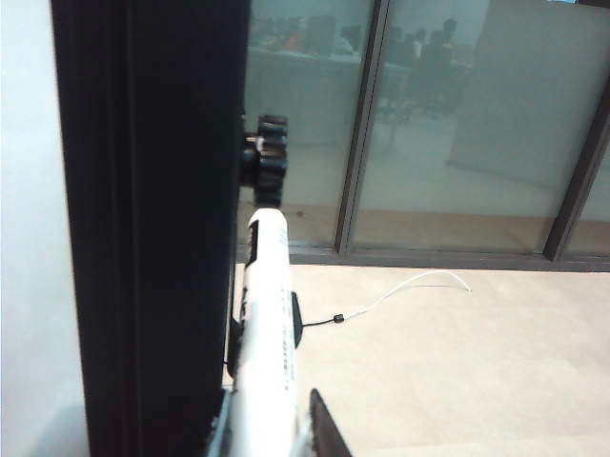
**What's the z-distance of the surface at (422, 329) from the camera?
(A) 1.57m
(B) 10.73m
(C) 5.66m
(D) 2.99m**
A

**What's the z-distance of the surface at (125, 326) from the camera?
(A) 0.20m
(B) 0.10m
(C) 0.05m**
B

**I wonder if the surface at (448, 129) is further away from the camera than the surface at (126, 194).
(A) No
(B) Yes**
B

